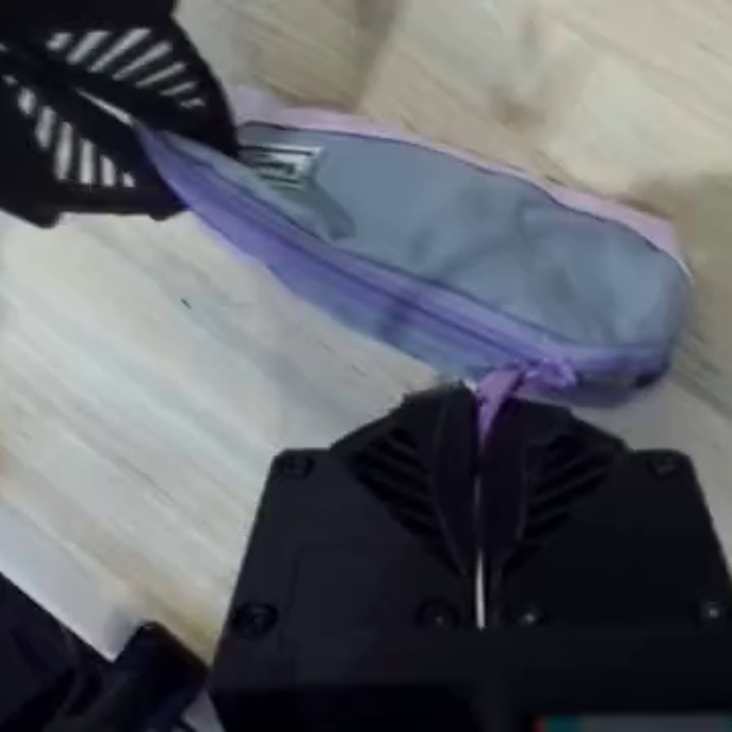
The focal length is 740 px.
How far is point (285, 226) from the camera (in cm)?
24.5
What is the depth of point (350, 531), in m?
0.130
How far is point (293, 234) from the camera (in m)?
0.245
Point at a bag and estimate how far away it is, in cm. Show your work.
Position in the image: (513, 277)
Opposite edges: (156, 166), (674, 339)
Span in the image = sqrt((674 - 156)**2 + (339 - 166)**2) = 546 px
True span ~ 18.9 cm
Depth = focal length * true span / span in the image = 740 * 18.9 / 546 = 25.6 cm
